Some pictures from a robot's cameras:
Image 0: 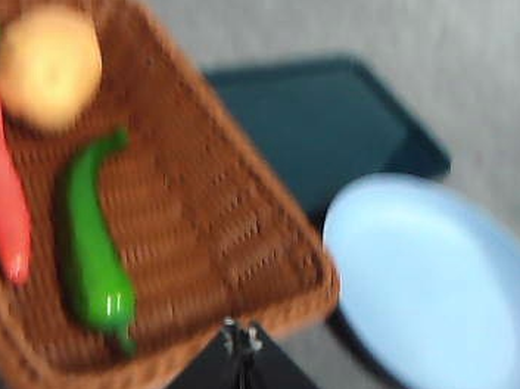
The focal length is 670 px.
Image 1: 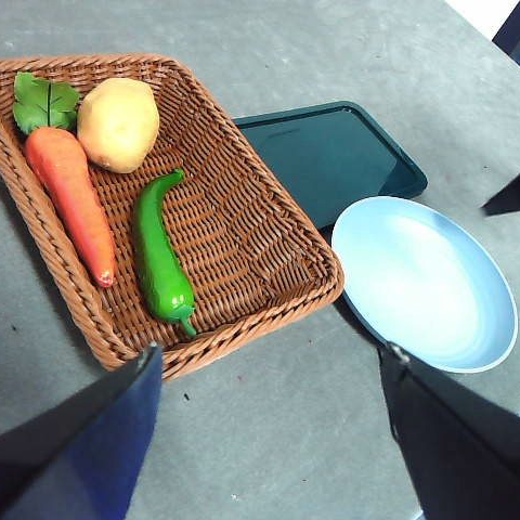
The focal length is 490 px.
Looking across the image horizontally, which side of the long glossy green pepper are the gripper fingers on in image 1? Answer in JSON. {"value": "right"}
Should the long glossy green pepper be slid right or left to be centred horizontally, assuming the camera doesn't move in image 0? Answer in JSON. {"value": "right"}
